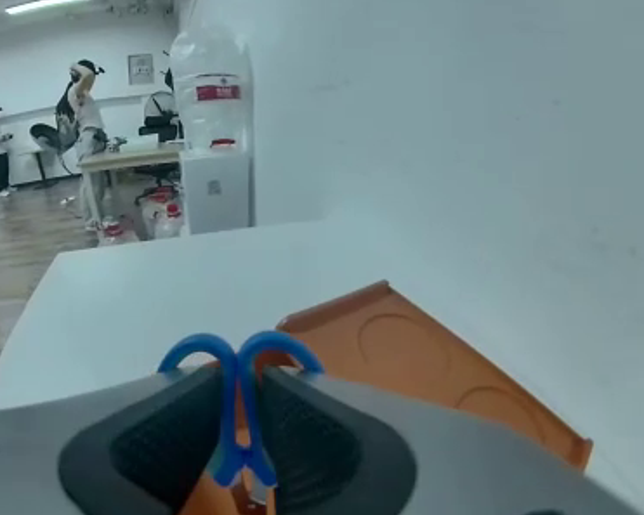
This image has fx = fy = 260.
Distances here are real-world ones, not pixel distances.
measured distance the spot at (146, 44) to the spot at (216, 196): 373.5 cm
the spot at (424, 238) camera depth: 41.5 cm
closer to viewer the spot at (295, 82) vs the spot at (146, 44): the spot at (295, 82)
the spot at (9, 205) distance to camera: 188.9 cm
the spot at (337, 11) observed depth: 43.3 cm
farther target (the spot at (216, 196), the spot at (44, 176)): the spot at (44, 176)
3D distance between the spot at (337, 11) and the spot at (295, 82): 22.6 cm
